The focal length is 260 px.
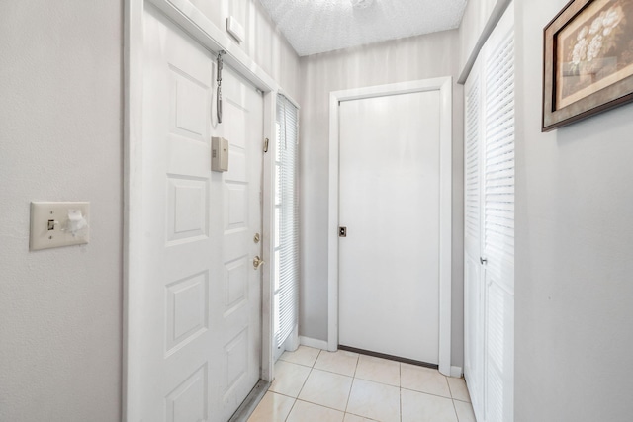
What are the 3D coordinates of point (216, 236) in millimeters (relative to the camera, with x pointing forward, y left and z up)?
(1297, 508, -130)

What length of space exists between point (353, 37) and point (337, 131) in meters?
0.69

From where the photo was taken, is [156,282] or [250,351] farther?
[250,351]

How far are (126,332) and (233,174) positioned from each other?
34.0 inches

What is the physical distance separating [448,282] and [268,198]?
1.41 metres

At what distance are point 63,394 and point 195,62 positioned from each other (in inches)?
49.3

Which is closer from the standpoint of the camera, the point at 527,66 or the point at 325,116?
the point at 527,66

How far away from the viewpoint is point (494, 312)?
1.21m

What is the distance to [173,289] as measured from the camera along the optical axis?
1.07 meters

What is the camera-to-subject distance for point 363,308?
2098mm

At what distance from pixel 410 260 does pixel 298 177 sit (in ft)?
3.73

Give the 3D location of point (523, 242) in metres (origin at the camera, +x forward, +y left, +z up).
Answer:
(0.90, -0.73, -0.11)

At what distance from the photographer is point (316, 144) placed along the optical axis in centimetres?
217

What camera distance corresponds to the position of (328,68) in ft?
7.02

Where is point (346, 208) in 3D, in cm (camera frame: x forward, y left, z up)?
(214, -25, 2)

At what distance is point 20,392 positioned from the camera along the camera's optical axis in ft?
1.94

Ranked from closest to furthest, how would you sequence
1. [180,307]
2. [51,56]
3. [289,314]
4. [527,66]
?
1. [51,56]
2. [527,66]
3. [180,307]
4. [289,314]

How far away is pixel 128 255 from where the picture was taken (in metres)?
0.81

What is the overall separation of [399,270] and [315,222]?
0.77 metres

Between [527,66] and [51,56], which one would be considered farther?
[527,66]

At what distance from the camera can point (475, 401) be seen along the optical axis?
1.48 metres

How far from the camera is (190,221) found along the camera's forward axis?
3.74 ft

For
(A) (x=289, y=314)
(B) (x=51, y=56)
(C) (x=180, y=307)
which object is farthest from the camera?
(A) (x=289, y=314)
